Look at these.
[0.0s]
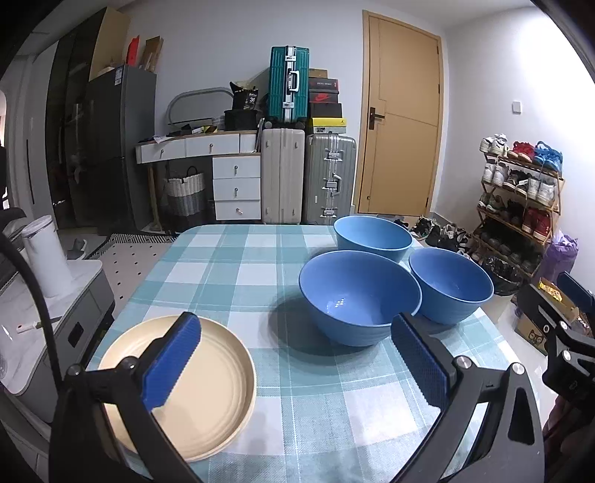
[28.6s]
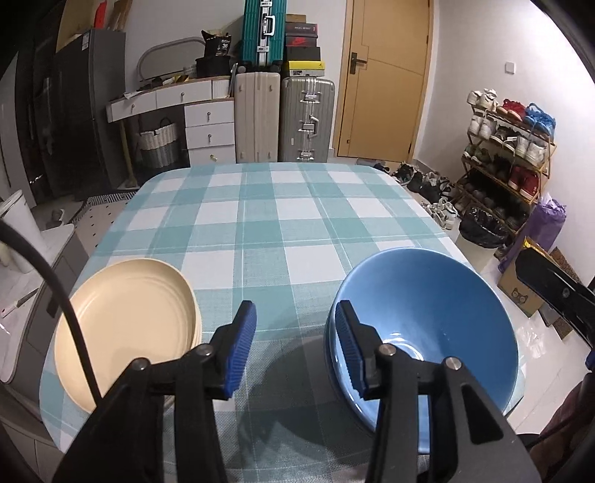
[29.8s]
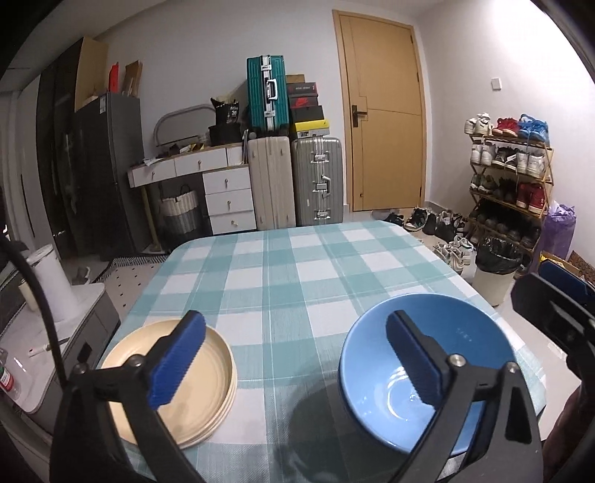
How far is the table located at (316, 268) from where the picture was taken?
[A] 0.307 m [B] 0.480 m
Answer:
B
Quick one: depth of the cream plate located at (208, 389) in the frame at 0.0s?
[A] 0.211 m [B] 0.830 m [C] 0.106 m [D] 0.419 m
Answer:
A
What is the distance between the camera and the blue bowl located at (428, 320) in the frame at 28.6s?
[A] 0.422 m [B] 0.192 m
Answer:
B
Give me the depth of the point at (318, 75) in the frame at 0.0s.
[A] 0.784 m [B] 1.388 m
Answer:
B
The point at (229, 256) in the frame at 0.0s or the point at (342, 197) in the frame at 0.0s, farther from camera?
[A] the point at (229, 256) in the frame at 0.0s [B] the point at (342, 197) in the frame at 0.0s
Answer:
B
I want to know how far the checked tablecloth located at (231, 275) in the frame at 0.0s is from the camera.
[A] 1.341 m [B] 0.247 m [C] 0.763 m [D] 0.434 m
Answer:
D
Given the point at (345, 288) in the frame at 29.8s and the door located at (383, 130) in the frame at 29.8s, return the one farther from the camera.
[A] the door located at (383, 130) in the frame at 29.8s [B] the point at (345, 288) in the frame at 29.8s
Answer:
A
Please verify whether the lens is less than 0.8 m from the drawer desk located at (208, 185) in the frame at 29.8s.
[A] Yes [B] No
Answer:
B
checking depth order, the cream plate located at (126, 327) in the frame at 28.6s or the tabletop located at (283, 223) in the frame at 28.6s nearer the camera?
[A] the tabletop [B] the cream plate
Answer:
B
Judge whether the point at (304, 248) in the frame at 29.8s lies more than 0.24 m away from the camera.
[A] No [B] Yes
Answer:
B
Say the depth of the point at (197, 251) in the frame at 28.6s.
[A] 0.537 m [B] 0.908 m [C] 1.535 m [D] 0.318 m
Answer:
D
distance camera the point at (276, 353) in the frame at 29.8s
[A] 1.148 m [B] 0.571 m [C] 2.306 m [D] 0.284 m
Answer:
D
